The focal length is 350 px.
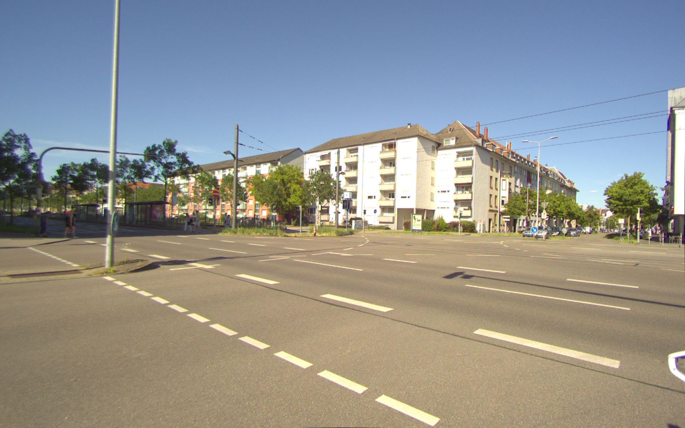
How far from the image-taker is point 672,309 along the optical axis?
610 cm

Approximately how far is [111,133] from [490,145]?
66236 millimetres

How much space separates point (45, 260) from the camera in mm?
10070

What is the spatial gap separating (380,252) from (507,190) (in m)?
65.6

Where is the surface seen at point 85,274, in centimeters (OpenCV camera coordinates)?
(-585, 125, 793)

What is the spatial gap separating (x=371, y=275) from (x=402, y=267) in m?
1.65

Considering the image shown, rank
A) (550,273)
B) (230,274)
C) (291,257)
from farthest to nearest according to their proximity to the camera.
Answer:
(291,257) > (550,273) > (230,274)

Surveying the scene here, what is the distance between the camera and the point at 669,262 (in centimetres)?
1321

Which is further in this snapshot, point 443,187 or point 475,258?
point 443,187

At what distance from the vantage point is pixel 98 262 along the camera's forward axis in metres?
9.35

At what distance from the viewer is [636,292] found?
7330mm

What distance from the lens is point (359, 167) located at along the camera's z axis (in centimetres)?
6447

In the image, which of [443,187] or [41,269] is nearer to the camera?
[41,269]

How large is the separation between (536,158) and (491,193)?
29995 mm

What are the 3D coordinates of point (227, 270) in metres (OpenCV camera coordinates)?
(-3.00, 1.33, 8.97)

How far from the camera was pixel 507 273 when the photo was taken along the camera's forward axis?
384 inches

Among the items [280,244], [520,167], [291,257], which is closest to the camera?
[291,257]

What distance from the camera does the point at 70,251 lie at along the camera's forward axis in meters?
12.3

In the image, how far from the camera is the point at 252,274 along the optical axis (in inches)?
335

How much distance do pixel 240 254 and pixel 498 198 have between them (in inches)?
2541

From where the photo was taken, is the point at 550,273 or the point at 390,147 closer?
the point at 550,273

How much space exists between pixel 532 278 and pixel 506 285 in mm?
1721

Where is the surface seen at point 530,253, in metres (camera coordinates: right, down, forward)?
(8.31, 1.58, 15.73)
